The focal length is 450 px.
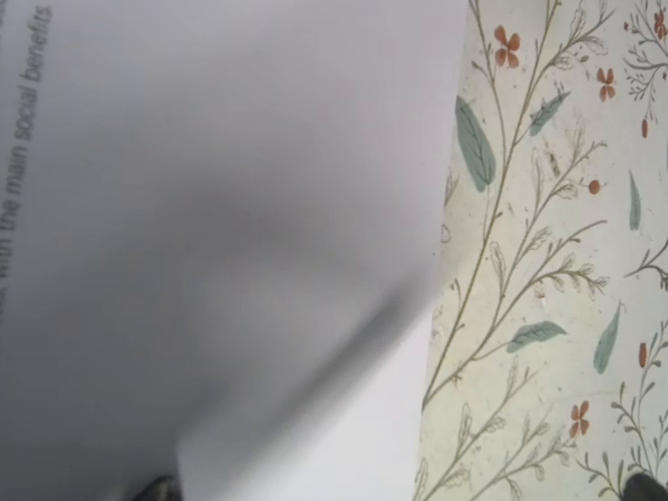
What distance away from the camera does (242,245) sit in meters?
0.11

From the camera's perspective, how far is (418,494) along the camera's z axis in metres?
0.14

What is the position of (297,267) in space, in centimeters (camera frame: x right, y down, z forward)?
(-0.8, 0.4, 11.5)

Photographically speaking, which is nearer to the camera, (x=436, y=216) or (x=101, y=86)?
(x=101, y=86)

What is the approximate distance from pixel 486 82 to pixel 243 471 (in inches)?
5.02

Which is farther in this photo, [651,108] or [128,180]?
[651,108]

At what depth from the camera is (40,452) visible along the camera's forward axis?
0.09 metres

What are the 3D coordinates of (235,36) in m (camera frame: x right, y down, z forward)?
(-0.021, -0.046, 0.106)

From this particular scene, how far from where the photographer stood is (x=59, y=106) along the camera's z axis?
92 mm

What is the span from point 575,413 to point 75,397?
170 mm

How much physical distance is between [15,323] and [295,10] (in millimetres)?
85

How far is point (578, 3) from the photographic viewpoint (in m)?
0.16

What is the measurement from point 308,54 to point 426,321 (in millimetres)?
77

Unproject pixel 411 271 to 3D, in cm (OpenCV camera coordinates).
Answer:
(2.4, 0.6, 13.1)

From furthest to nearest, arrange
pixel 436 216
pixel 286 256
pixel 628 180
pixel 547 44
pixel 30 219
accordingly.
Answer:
pixel 628 180 → pixel 547 44 → pixel 436 216 → pixel 286 256 → pixel 30 219

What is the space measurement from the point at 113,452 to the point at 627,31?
0.23 m

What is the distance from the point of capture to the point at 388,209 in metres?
0.13

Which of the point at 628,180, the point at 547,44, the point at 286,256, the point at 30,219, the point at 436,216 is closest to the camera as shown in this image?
the point at 30,219

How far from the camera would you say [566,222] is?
165mm

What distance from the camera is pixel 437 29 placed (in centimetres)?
13.2

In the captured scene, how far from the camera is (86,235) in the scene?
95 millimetres

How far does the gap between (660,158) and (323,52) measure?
0.18m

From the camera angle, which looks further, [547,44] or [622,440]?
[622,440]
